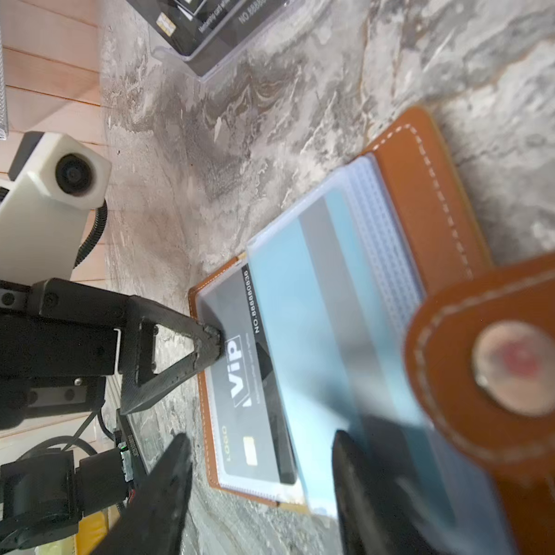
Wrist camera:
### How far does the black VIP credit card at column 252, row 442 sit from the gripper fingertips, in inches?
2

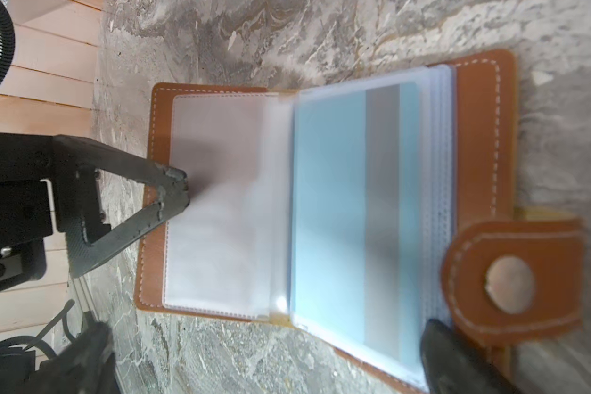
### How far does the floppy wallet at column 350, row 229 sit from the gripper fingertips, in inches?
2

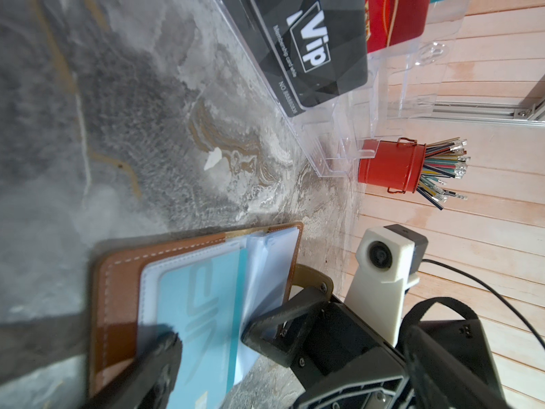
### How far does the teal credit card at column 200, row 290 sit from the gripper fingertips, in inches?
2

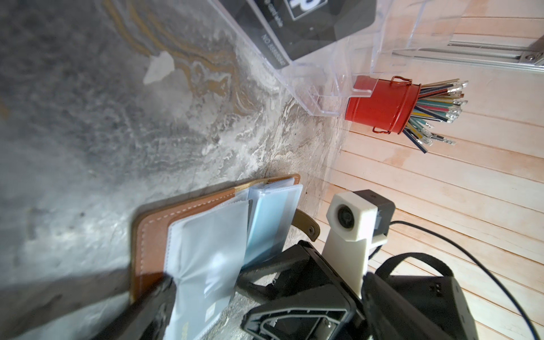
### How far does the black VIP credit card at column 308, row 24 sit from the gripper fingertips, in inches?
5

